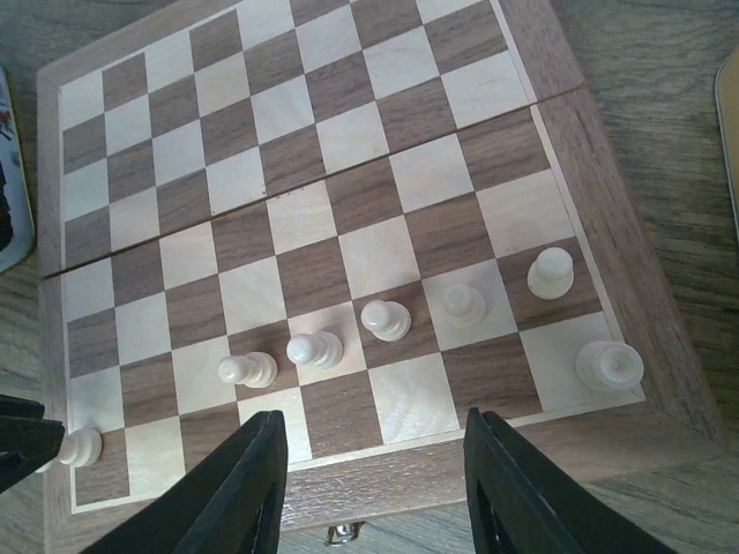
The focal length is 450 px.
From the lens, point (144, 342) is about 21.7 cm away.
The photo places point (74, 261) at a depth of 24.0 cm.
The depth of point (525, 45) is 19.2 cm.
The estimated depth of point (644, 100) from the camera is 19.8 cm.
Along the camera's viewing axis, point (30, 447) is 17.5 cm out.
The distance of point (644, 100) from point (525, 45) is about 5.9 cm.
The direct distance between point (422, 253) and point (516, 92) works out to 7.9 cm.
